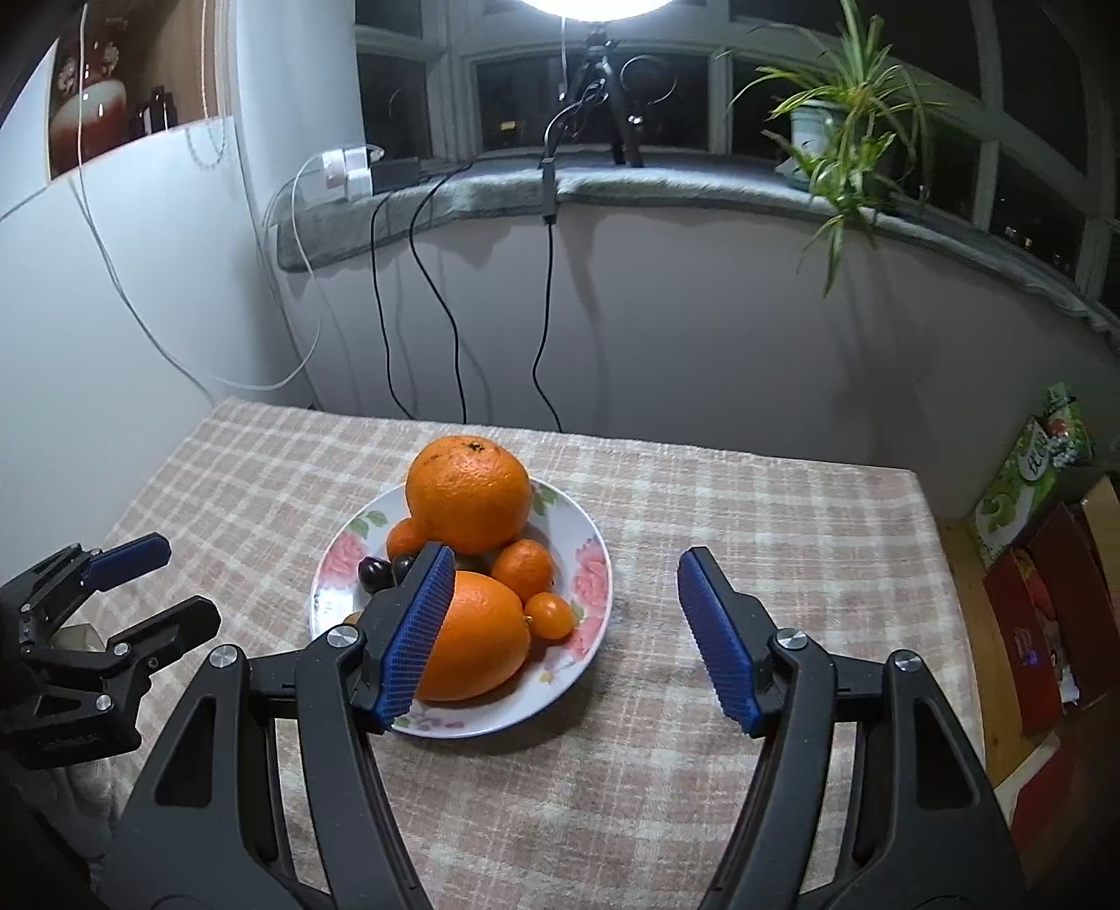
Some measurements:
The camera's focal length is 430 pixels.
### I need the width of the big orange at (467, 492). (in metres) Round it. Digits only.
0.07

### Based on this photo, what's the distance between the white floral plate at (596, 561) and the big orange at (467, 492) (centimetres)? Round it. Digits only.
8

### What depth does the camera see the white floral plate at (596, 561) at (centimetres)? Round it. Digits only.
23

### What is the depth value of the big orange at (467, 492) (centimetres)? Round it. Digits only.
22

